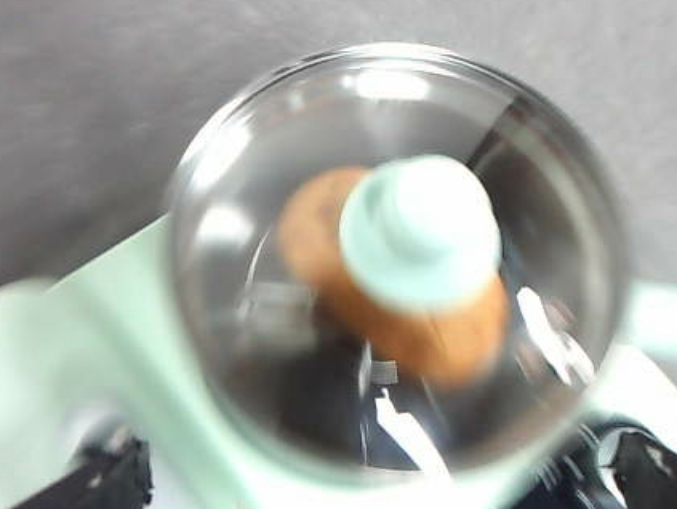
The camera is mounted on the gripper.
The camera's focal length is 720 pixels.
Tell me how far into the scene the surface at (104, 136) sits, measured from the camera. 404mm
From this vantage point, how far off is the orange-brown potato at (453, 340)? 240mm
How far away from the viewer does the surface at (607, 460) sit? 300mm
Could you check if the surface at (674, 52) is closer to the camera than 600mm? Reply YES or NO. YES
